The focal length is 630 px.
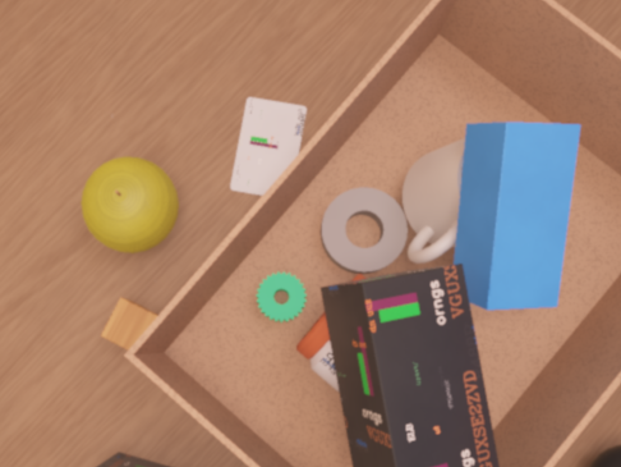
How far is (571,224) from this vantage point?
56.3 centimetres

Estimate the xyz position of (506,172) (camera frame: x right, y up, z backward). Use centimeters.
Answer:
(12.1, 3.7, -40.8)

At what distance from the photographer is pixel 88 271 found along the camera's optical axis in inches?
21.12

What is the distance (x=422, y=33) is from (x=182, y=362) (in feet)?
1.07

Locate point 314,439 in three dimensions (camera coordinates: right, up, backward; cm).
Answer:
(0.4, -17.3, -51.9)

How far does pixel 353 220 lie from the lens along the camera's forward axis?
554 mm

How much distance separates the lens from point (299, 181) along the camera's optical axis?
497 mm

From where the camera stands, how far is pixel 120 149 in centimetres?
55.7

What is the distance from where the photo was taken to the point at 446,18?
1.831ft

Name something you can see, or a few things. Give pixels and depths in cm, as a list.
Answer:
- box [413,389]: 36.9 cm
- block [515,211]: 41.4 cm
- gear [286,287]: 52.0 cm
- card [266,143]: 56.4 cm

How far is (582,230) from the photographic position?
0.56 m

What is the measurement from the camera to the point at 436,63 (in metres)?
0.58
